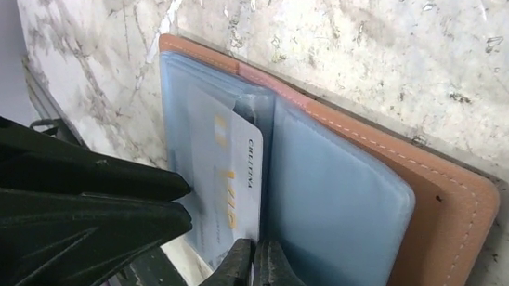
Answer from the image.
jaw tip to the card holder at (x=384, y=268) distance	5.8 cm
